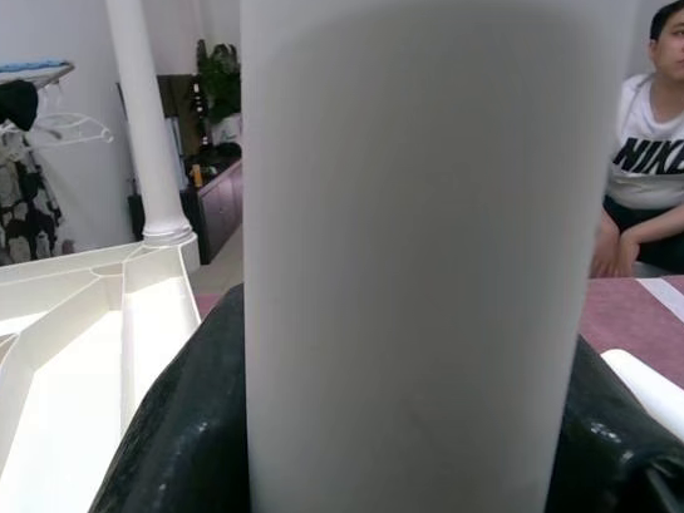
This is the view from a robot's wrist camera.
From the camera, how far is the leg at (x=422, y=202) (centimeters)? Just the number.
5.0
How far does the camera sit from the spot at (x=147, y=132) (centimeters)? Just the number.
46.2
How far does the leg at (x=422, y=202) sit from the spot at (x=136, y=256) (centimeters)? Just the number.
48.6
